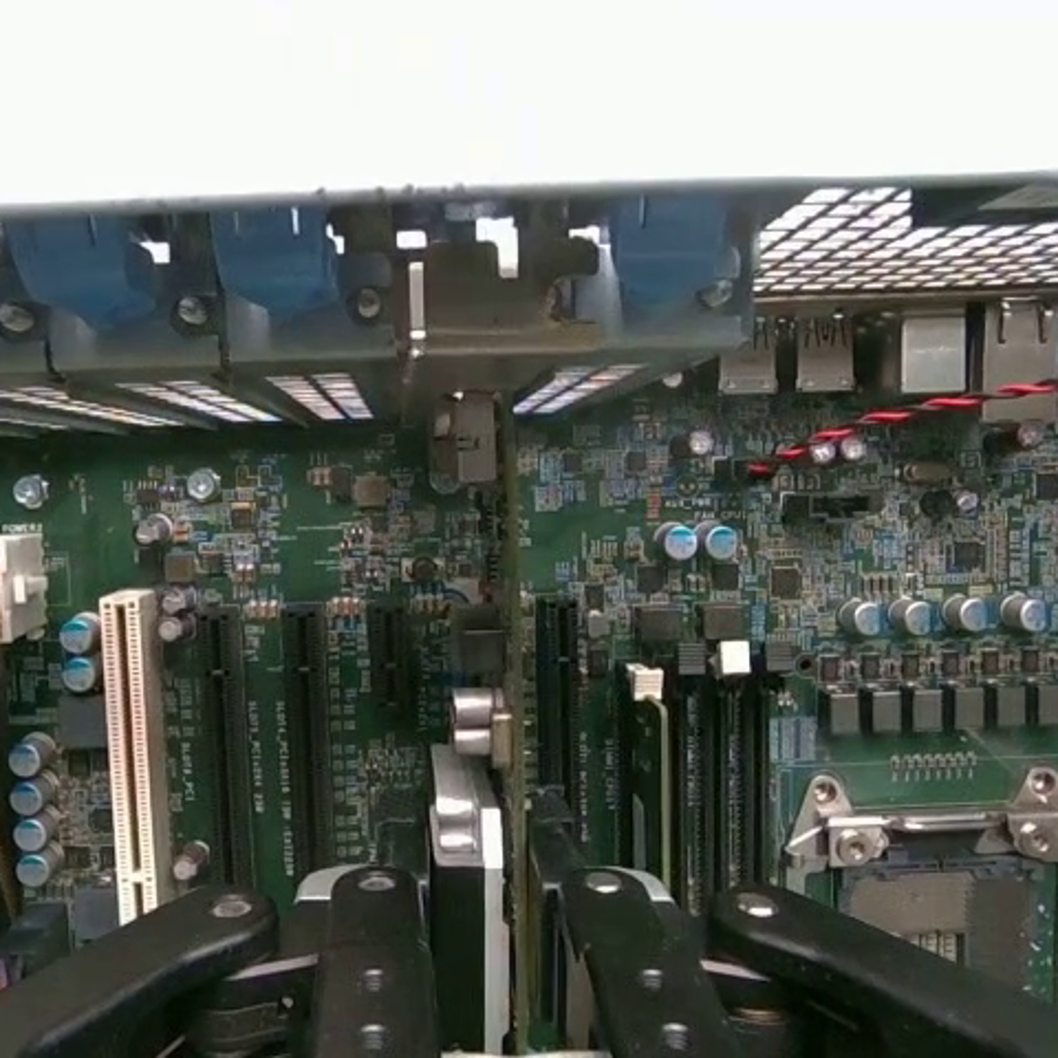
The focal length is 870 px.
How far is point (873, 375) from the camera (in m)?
0.197
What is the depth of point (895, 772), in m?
0.218
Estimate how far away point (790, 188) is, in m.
0.062
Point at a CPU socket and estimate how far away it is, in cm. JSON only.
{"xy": [940, 860], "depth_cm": 21.8}
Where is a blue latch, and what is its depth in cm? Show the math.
Pixel: (267, 263)
Edges: (217, 267), (335, 256)
Size in pixels = √((335 − 217)² + (267 − 256)²) = 119 px
Real size ≈ 1.2 cm
Distance = focal length × real size / size in pixels = 870 × 1.2 / 119 = 8.8 cm
